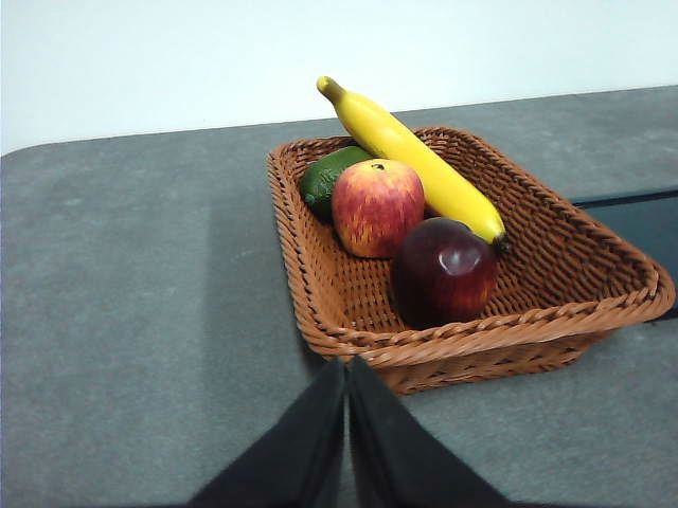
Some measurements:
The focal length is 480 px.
1. Given that the wicker basket at (318, 306) won't move, must the plum go left or right to reach it?
left
2. In the picture, does the red apple sit to the left or to the right of the jaws of the gripper?
right
3. Which horizontal direction does the plum take toward the green fruit at (328, 175) in this image, right or left?
left
